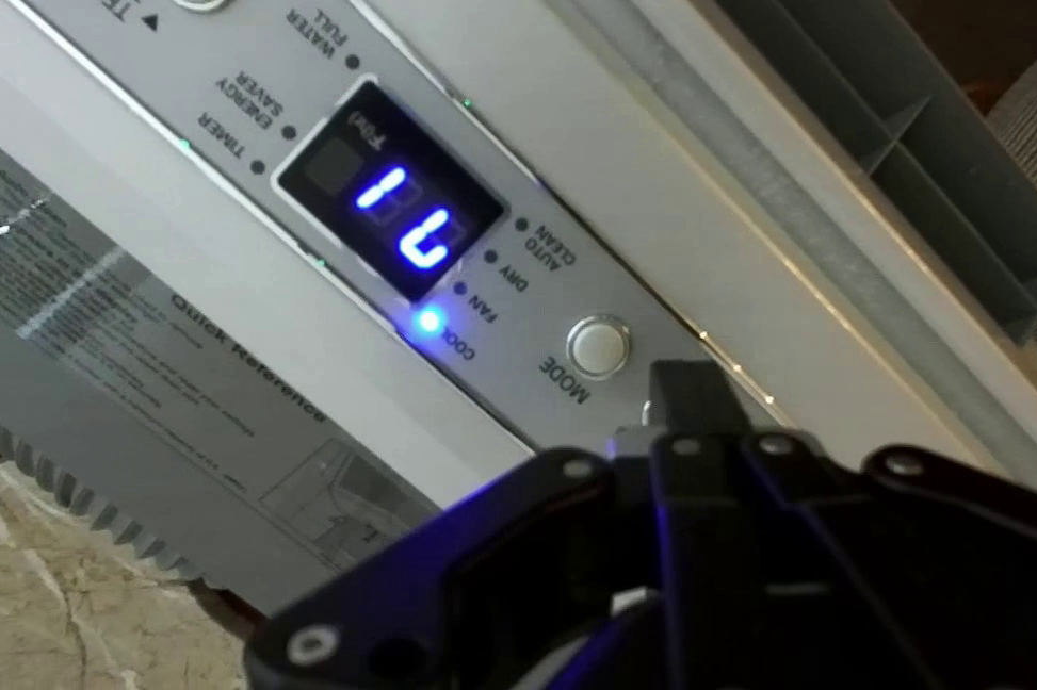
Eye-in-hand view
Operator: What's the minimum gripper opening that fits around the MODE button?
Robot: 1.5 cm.
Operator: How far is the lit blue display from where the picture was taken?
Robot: 16.8 cm.
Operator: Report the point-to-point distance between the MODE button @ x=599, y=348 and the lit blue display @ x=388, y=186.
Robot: 5.9 cm.
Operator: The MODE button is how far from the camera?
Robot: 17.9 cm.
